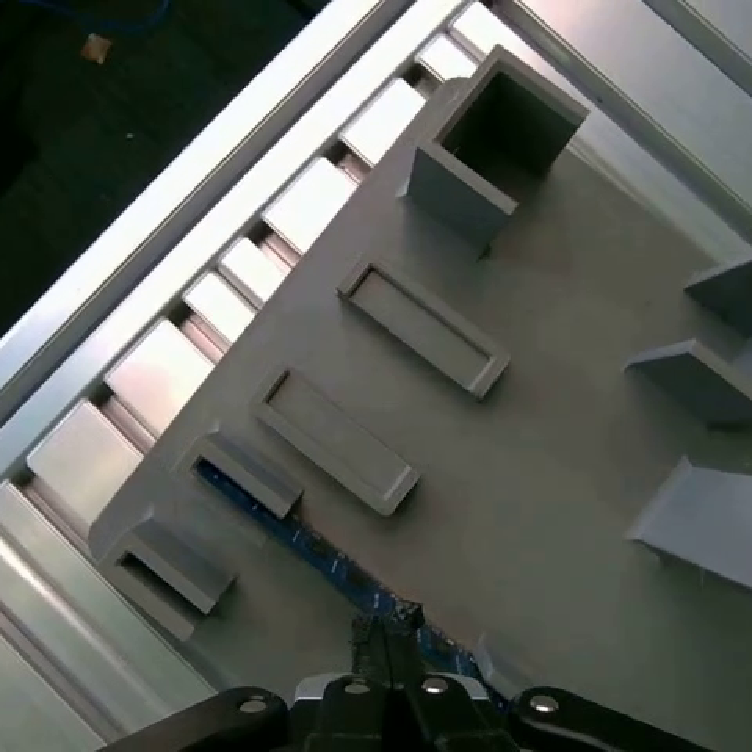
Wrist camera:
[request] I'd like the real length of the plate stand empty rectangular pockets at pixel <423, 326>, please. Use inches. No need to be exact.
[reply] About 2 inches
